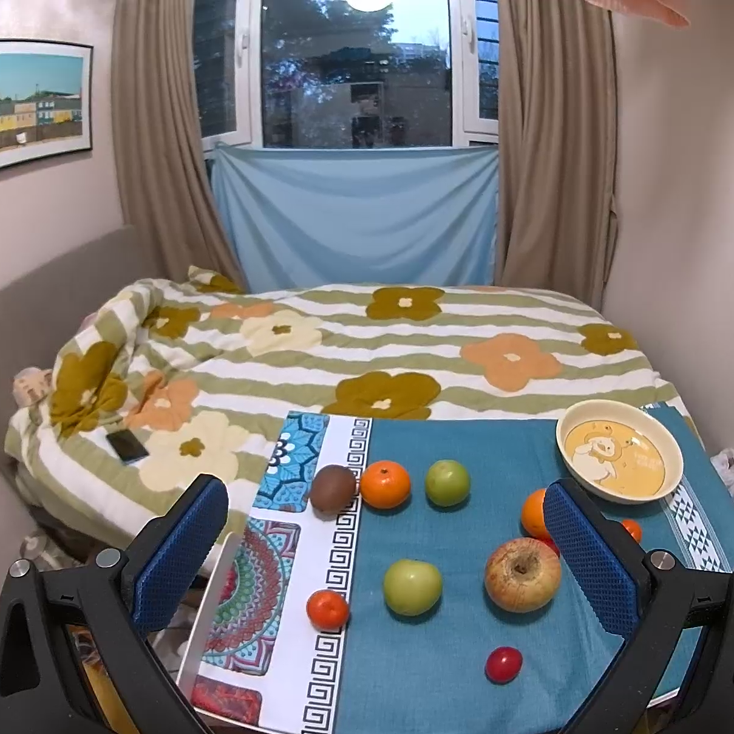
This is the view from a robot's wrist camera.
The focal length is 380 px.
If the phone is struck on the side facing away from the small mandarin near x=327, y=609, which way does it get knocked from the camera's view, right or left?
right

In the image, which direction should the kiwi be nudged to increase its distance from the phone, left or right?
right

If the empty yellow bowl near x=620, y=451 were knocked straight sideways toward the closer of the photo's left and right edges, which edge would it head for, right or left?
right

